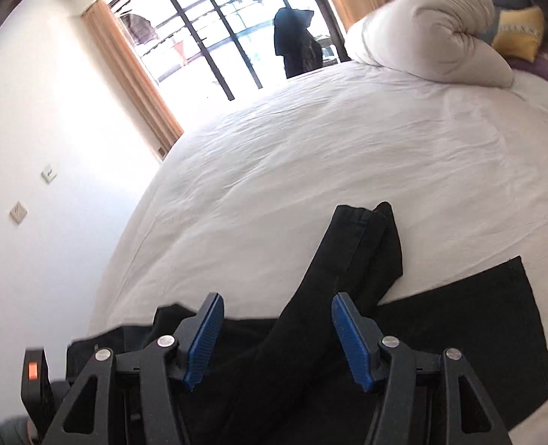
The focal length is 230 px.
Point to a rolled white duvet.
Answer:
[435,35]

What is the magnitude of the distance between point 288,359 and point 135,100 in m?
2.424

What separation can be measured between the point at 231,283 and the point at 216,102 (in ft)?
10.189

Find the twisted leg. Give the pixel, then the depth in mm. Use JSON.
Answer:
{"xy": [352, 261], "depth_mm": 235}

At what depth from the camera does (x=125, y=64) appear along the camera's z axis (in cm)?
146.3

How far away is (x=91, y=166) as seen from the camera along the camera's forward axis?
1190mm

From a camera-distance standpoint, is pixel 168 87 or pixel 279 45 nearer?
pixel 279 45

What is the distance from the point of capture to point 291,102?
0.771 meters

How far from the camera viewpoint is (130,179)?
5.206 ft

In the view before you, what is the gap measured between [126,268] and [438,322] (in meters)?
0.550

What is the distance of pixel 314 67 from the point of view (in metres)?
1.570

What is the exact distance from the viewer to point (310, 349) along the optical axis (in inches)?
7.37

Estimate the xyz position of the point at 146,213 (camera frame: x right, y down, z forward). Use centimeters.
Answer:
(-35.6, -3.0, 57.5)

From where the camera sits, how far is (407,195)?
30.5 cm

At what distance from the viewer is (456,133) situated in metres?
0.353

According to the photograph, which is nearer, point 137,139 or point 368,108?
point 368,108

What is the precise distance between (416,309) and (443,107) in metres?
0.550

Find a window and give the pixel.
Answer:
(220,39)

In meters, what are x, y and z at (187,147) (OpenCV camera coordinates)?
(-0.350, -0.306, 0.857)

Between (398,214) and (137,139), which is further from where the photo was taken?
(137,139)
